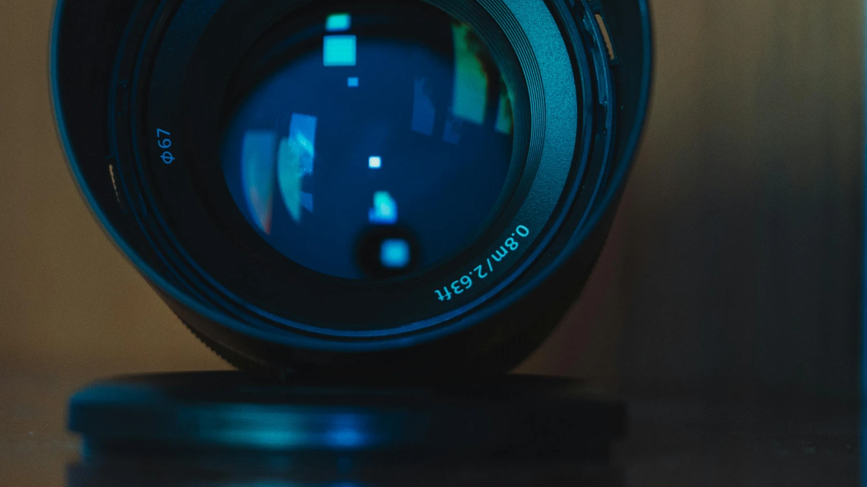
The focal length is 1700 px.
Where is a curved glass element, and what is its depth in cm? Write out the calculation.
Pixel: (369, 136)
Endpoints: (227, 178), (508, 95)
Size in the image = √((508 - 227)² + (178 - 95)²) = 293 px
Real size ≈ 4.3 cm
Depth = focal length · real size / size in the image = 1700 · 4.3 / 293 = 24.9 cm
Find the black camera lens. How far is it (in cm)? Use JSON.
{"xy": [354, 72], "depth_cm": 25.3}
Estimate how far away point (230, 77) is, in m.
0.26
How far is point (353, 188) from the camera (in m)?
0.25
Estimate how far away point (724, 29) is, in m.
0.32
